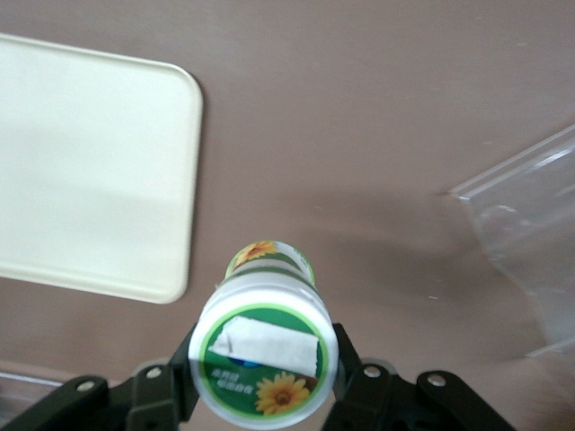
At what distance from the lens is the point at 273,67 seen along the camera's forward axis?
0.345 m

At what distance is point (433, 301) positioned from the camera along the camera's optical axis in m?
0.408

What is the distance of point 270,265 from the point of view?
0.156m

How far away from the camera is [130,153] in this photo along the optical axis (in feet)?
1.226

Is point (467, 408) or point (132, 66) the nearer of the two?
point (467, 408)

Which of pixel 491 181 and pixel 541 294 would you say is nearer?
pixel 491 181

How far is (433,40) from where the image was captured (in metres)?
0.332

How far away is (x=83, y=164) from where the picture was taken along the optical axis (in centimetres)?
37.9

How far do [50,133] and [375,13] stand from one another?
1.179ft

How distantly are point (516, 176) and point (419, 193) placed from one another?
0.102 meters

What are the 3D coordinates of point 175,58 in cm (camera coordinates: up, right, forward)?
(15.9, -11.7, 34.7)

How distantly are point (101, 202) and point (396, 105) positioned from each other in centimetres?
33.9

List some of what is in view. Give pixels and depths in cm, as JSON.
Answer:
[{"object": "green gum", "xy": [263, 360], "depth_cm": 12.2}, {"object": "tray", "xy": [91, 153], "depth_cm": 37.5}]

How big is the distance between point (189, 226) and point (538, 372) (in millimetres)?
464

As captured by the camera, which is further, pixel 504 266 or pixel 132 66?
pixel 504 266

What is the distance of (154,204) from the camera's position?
387 mm

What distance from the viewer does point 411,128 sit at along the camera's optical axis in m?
0.356

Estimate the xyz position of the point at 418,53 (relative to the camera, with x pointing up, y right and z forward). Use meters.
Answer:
(0.159, 0.123, 0.336)
